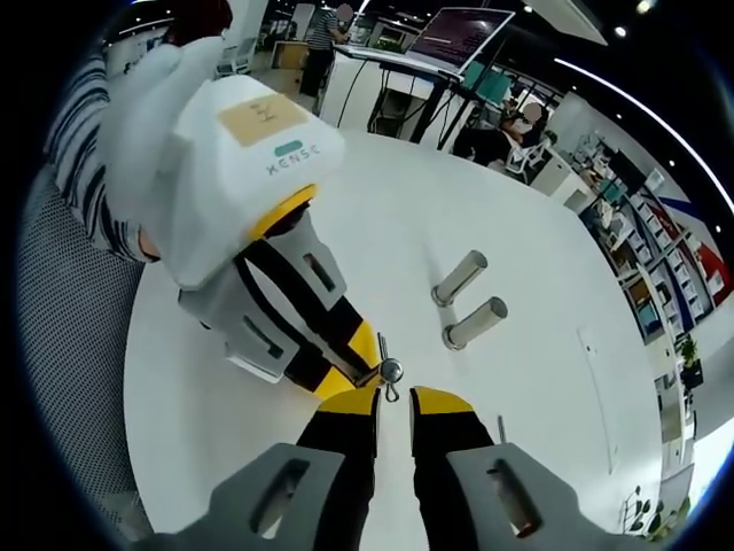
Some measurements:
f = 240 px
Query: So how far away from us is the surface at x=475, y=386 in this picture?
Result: 0.196 meters
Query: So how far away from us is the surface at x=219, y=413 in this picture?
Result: 0.120 meters
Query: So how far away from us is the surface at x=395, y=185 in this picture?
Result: 0.331 meters
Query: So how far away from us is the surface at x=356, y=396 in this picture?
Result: 0.097 meters
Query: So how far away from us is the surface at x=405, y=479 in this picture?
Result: 0.134 meters
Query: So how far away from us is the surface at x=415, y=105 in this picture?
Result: 1.764 meters
